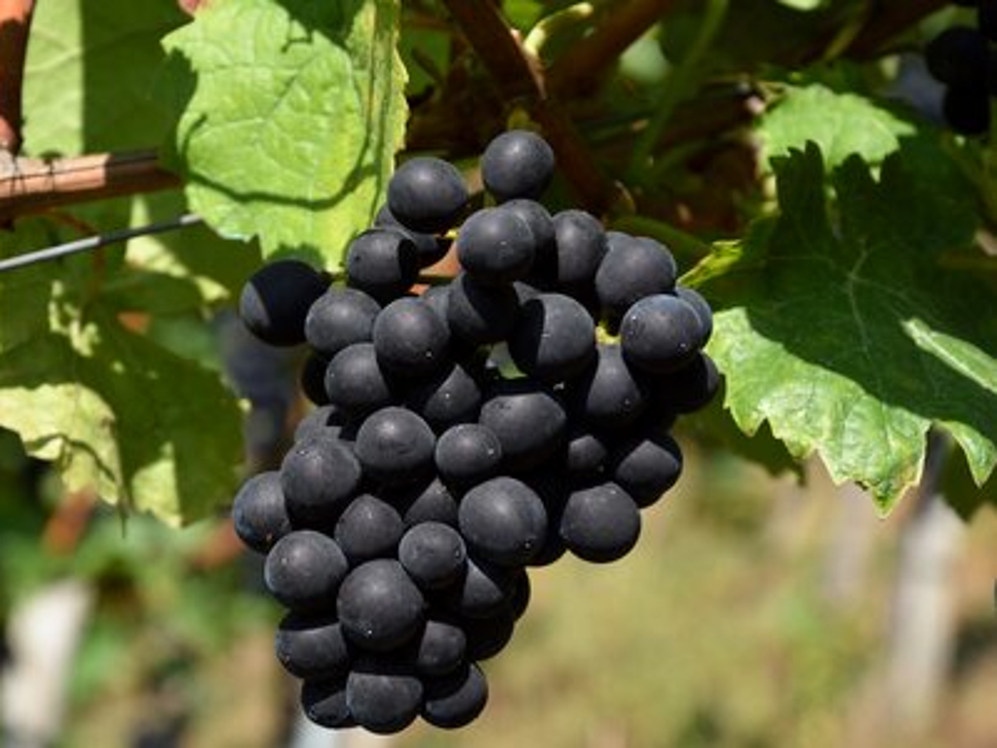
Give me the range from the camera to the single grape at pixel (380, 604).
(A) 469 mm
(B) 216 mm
(A) 469 mm
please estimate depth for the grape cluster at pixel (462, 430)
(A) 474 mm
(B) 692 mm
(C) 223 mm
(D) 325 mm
(A) 474 mm
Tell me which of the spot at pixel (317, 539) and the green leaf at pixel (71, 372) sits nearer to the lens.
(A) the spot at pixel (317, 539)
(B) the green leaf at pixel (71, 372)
(A) the spot at pixel (317, 539)
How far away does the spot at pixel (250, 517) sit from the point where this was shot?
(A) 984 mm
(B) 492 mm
(B) 492 mm
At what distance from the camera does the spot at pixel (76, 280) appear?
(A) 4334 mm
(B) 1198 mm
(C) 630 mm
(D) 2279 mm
(C) 630 mm
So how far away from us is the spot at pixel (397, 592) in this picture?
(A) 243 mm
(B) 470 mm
(B) 470 mm
